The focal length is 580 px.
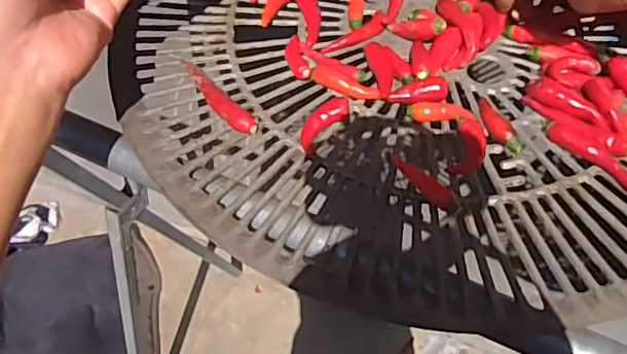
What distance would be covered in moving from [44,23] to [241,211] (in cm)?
13.5

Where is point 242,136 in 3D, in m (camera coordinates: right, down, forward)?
(-0.043, -0.025, 0.351)

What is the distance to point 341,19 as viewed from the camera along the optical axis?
1.357ft

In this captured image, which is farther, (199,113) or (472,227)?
(199,113)

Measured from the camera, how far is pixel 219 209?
1.050 ft

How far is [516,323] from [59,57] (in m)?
0.252

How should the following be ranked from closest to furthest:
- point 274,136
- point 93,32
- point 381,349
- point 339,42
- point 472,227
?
1. point 93,32
2. point 472,227
3. point 274,136
4. point 339,42
5. point 381,349

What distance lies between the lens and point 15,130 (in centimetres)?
26.0

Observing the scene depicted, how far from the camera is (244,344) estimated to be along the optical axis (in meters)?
1.617

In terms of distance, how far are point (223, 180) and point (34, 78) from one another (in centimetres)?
11.3

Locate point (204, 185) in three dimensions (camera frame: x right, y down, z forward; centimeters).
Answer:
(-6.2, 0.5, 32.9)

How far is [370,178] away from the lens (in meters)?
0.336

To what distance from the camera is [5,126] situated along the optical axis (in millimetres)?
257

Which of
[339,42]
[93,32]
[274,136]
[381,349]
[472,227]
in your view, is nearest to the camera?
[93,32]

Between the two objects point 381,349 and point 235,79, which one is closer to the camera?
point 235,79

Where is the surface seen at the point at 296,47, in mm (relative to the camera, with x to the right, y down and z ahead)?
(-11, -86, 387)

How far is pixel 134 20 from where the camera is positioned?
40.0cm

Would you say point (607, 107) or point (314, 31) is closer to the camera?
point (607, 107)

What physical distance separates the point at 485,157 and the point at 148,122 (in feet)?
0.667

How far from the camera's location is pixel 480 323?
28.4cm

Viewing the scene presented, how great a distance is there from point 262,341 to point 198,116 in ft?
4.420

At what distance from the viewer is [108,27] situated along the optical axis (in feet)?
1.018

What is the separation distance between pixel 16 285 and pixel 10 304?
0.217 feet
